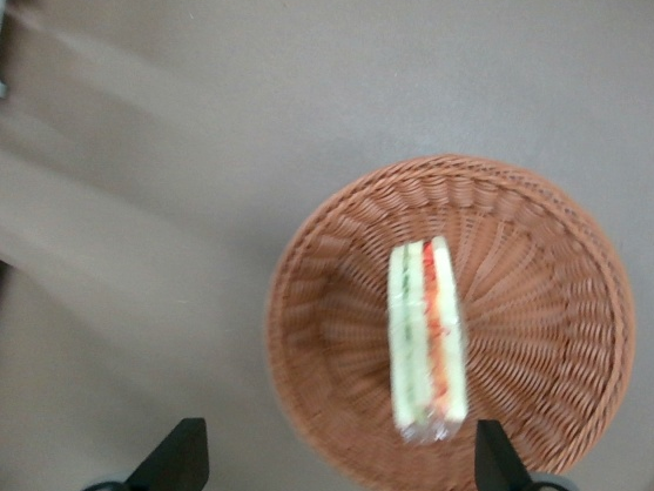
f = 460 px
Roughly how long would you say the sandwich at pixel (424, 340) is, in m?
0.153

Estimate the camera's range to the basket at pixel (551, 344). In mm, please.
394

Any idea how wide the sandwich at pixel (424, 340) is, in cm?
5.3

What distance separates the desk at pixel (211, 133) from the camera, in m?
0.402

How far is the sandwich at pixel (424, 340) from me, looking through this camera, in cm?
31.8

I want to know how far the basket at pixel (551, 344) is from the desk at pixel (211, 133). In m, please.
0.351

